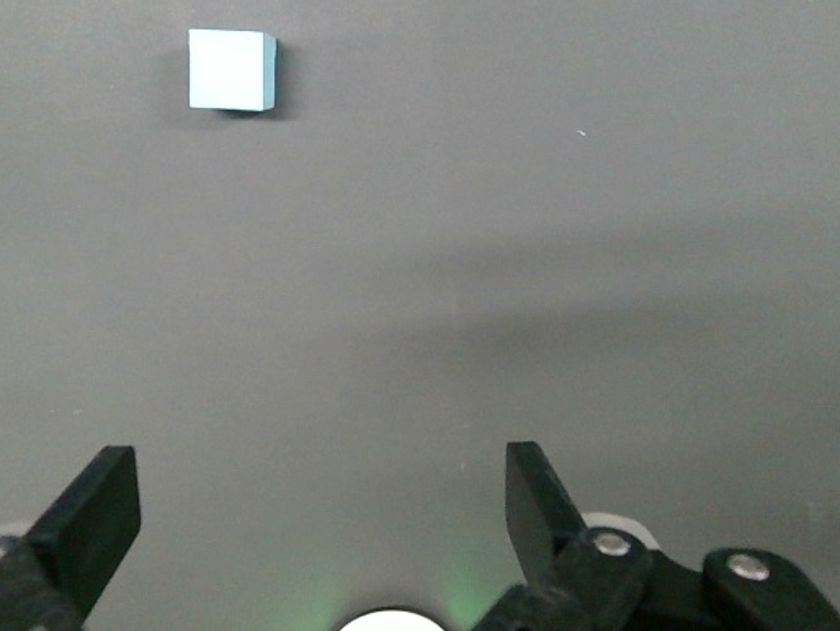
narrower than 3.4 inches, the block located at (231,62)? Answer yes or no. yes
